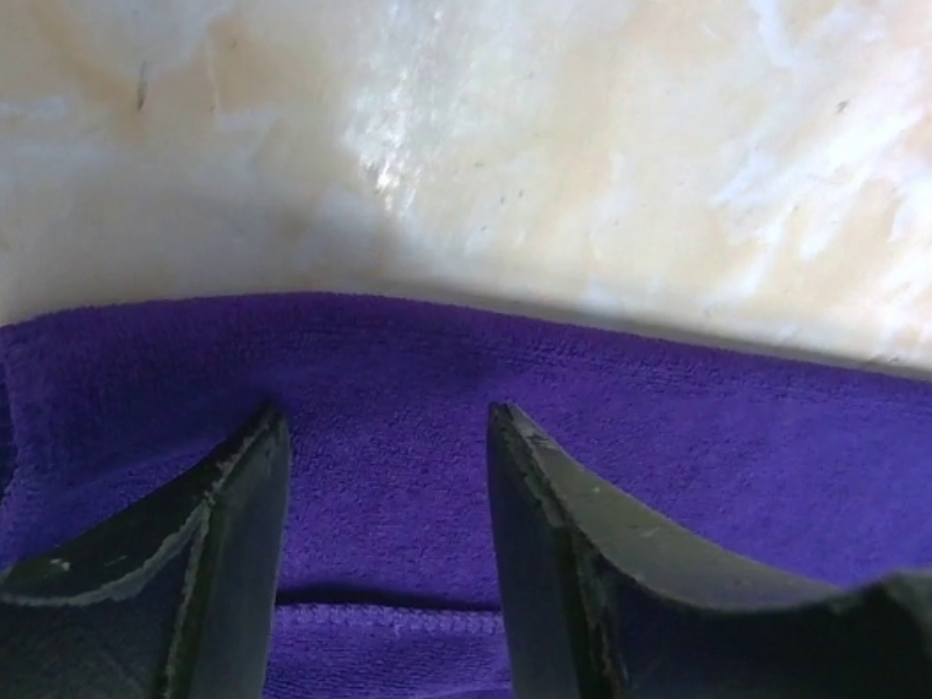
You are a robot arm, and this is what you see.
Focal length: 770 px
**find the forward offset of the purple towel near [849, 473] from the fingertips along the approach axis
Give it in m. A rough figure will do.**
0.03

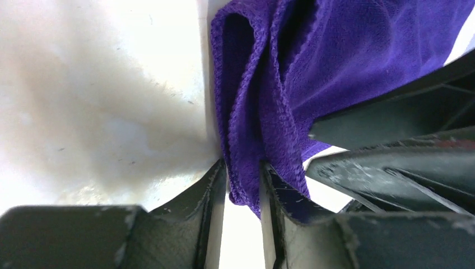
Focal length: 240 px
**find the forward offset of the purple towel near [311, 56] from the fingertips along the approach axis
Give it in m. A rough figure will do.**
0.04

